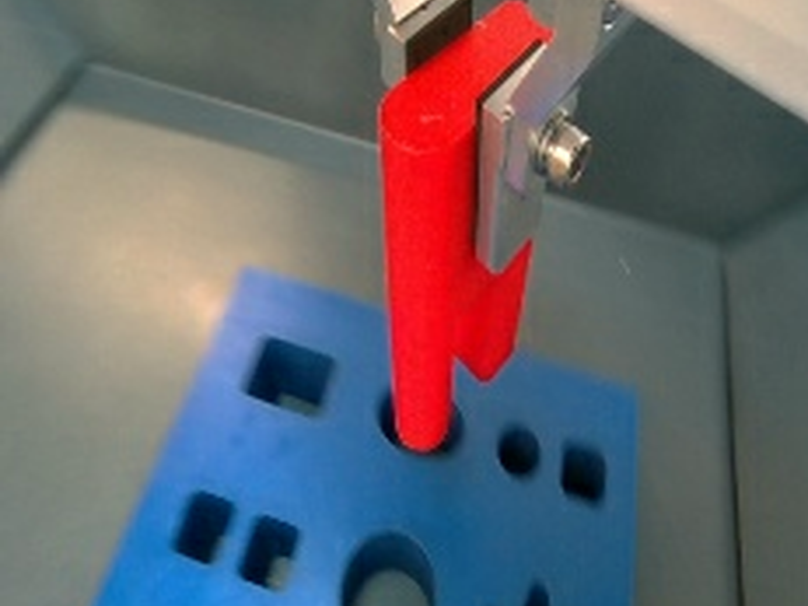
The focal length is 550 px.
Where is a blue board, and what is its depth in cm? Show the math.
Position in the image: (281, 485)
Edge pixels: (134, 516), (634, 516)
Size in the image = 634 - 134 = 500 px
Real size ≈ 23.5 cm
Distance from the camera = focal length · real size / size in the image = 550 · 23.5 / 500 = 25.9 cm
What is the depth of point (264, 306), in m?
0.302
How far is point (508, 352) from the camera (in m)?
0.202
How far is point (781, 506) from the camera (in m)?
0.294
